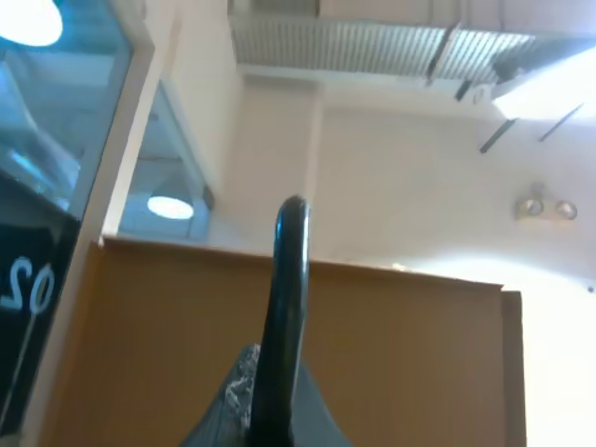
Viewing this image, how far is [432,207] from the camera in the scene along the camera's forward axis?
1.962m

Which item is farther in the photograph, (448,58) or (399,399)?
(448,58)

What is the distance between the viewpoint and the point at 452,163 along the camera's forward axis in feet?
6.596

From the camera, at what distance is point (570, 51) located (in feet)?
4.915

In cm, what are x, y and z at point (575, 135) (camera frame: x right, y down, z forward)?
(134.3, -42.5, 200.8)

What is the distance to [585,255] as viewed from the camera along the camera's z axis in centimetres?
186.5

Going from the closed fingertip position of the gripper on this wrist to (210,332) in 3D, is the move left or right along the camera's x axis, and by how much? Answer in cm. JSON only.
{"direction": "left", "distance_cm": 16.7}

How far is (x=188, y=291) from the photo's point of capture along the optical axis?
809 millimetres

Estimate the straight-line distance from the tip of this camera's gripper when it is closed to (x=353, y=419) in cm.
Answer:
71.3

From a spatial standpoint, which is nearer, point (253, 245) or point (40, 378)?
point (40, 378)

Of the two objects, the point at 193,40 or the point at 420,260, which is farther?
the point at 420,260

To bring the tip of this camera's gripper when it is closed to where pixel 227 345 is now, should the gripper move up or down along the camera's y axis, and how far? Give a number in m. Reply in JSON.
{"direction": "down", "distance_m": 0.203}

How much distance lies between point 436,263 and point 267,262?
4.215 feet

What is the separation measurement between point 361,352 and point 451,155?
1.524 metres

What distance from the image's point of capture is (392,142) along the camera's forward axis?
2.059 meters

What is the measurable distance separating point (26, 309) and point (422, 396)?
0.745m

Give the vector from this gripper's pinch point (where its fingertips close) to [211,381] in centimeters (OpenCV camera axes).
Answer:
(-15.8, 26.6, 66.0)

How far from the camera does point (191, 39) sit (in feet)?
4.371

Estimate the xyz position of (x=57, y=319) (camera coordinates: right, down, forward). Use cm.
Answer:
(-49.1, 19.7, 79.5)

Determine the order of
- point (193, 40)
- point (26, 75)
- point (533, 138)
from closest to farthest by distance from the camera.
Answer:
point (26, 75) < point (193, 40) < point (533, 138)

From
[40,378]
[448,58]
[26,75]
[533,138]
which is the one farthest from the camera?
[533,138]

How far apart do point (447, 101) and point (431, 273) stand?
1492 mm

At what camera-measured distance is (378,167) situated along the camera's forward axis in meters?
2.031

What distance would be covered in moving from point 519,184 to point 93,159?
185.9 cm

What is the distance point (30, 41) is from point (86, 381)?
0.627 meters

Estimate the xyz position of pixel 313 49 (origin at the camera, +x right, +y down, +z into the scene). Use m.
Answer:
(0.066, -0.762, 1.763)

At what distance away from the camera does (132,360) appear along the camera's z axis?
2.527ft
